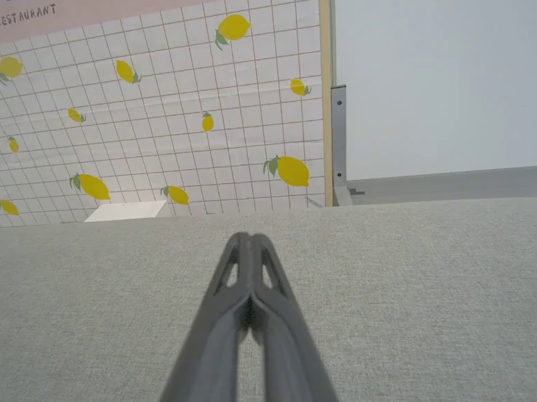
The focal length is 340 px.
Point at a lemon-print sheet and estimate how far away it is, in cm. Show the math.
Position in the image: (155, 105)
Opposite edges: (96, 23), (116, 202)
Span in pixels = √((116 - 96)² + (202 - 23)²) = 180 px
True span ≈ 48.4 cm
Distance = focal length · true span / span in pixels = 340 · 48.4 / 180 = 91.4 cm
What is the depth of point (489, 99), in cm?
91.0
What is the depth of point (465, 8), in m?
0.820
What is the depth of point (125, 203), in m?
1.043
